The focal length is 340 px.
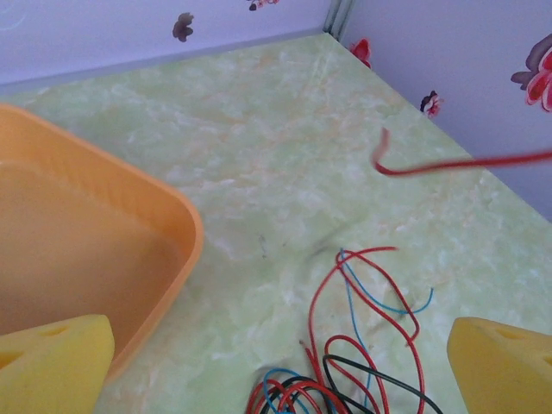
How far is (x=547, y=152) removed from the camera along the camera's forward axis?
0.480 m

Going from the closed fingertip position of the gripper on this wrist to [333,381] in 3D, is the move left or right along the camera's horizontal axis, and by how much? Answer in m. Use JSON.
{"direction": "right", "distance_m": 0.045}

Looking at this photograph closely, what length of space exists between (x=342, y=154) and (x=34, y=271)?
0.348 meters

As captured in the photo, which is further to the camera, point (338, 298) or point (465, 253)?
point (465, 253)

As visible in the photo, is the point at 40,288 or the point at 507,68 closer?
the point at 40,288

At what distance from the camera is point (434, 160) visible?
0.472 m

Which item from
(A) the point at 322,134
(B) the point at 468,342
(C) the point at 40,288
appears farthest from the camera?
(A) the point at 322,134

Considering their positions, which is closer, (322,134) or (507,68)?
(322,134)

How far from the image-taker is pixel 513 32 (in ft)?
1.506

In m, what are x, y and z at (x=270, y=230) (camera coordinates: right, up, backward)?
(-0.006, -0.024, -0.347)

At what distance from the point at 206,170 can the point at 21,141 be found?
6.65 inches

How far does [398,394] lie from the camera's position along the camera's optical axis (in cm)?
28.2

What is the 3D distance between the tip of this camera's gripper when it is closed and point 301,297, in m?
0.225

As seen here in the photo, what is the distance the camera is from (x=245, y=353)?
27.5 cm

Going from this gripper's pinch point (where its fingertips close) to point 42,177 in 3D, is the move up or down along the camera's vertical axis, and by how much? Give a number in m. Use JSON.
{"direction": "up", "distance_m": 0.058}

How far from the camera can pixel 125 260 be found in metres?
0.292

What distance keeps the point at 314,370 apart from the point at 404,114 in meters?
0.406

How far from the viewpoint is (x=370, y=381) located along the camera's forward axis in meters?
0.282

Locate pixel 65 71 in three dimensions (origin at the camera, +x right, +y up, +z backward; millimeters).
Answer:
(-270, 173, -429)

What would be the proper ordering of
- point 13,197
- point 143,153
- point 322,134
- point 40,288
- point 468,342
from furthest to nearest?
point 322,134 > point 143,153 > point 13,197 > point 40,288 > point 468,342

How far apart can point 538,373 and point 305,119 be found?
0.425 meters

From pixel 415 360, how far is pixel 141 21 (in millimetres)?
507

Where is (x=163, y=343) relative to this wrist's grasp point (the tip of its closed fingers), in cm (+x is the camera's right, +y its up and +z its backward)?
(-9.0, -7.8, -17.0)

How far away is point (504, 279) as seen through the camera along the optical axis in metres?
0.377

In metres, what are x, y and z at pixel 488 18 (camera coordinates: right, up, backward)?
(0.301, 0.266, -0.475)

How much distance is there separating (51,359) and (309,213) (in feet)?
1.025

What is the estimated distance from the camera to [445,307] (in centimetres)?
33.9
